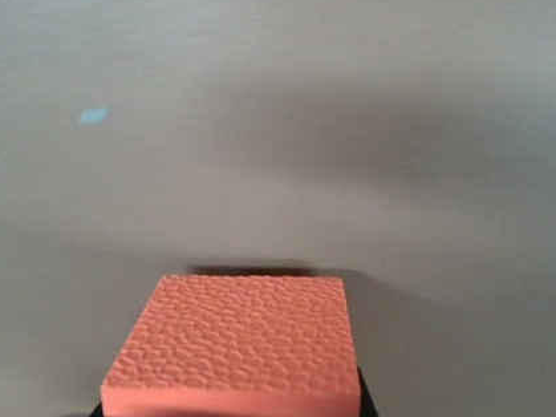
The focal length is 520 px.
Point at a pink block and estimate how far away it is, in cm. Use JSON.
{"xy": [232, 389], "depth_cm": 11.2}
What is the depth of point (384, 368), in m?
0.190
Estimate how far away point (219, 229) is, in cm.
17.9
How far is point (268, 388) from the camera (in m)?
0.112
